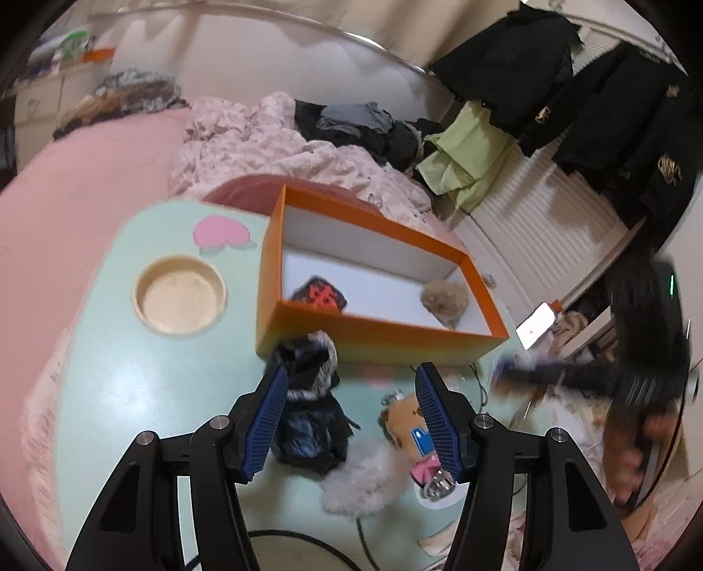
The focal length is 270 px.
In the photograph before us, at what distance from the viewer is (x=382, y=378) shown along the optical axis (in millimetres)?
238

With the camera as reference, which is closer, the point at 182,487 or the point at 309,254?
the point at 182,487

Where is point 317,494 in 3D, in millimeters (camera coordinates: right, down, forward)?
(-23, 127, 141)

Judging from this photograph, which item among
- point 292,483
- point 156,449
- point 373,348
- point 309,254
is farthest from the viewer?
point 309,254

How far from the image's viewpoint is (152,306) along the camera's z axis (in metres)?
0.156

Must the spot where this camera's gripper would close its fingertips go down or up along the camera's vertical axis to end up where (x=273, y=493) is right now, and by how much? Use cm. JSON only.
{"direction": "down", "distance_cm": 8.2}

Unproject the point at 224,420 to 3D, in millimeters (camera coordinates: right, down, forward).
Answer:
(-38, 36, 69)

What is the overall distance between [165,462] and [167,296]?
14.9cm

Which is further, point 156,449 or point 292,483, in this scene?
point 292,483

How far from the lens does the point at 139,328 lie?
0.142m

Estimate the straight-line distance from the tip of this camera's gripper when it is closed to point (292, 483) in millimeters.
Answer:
90

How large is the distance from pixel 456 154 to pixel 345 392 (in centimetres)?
91.4

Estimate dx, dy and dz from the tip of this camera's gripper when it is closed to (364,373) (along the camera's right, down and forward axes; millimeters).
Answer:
(11, 30, 101)

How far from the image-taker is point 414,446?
0.591ft

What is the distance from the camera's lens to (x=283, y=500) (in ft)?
0.419

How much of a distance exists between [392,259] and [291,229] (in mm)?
130

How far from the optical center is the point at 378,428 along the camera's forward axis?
7.93 inches

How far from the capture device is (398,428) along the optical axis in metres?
0.187

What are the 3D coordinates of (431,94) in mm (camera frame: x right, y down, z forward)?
(314, -820, 830)

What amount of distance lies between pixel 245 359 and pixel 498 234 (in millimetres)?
867

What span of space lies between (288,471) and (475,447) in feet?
0.421

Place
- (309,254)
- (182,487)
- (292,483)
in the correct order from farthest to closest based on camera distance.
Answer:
(309,254), (292,483), (182,487)

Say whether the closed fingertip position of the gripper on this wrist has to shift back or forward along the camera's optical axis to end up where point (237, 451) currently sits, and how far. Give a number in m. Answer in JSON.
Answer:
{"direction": "back", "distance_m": 0.069}

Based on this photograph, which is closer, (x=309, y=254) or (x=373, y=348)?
(x=373, y=348)

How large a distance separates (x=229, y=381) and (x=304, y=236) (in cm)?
17.1

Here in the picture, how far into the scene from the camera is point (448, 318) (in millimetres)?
325

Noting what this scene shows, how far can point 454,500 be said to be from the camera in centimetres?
18.1
